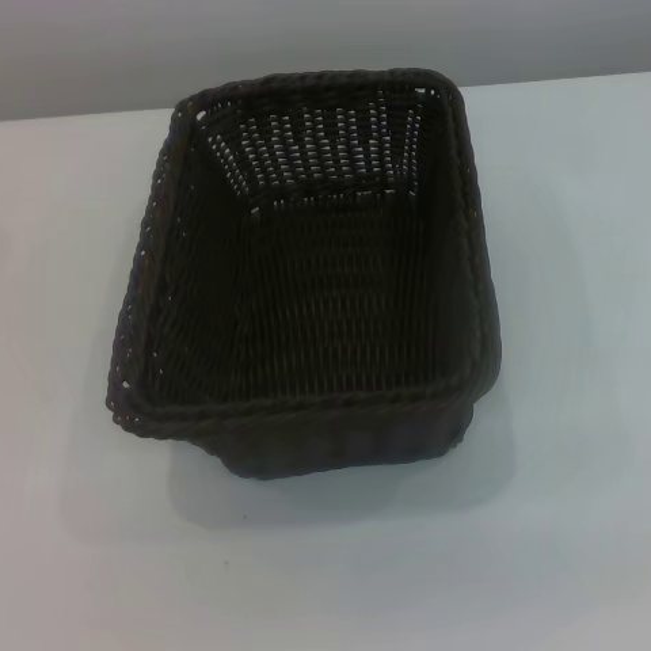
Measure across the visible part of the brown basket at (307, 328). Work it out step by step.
Actual size: about 19.9 cm
Edge pixels: (127, 294), (486, 250)
Apparent size = sqrt((486 - 127)^2 + (294 - 250)^2) = 362 px
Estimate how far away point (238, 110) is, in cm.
58.3
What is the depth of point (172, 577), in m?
0.45
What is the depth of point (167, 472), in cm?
49.2
